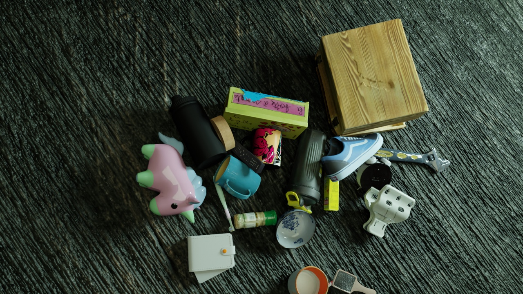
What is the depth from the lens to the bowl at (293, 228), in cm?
99.4
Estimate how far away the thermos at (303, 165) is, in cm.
102.4
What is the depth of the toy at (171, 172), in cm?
94.0
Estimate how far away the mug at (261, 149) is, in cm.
101.9
